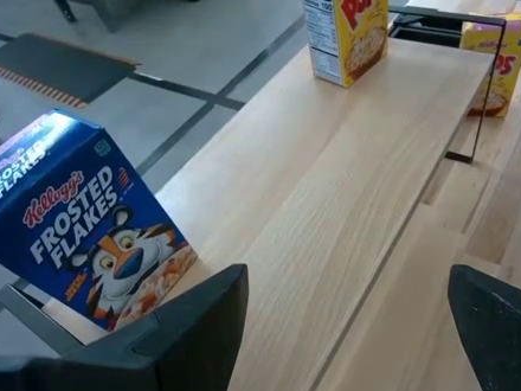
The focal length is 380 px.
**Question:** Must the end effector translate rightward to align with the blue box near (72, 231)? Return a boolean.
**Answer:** false

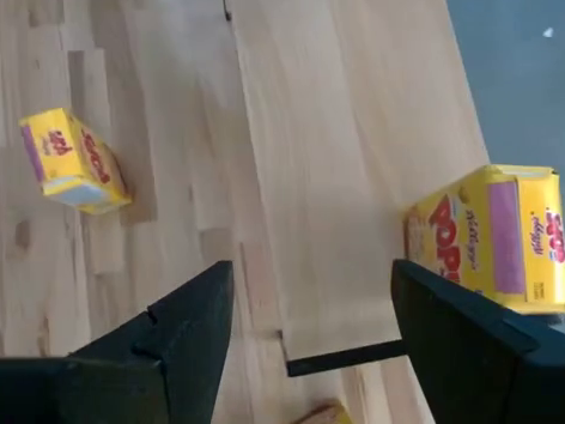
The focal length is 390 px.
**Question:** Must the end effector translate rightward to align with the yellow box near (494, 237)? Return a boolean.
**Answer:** true

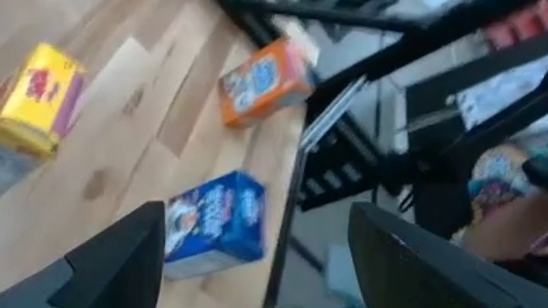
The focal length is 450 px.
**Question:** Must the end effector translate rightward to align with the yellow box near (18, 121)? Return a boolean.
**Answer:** false

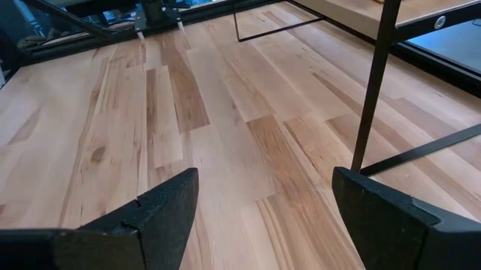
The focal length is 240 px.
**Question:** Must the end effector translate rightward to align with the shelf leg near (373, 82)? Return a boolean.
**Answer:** true

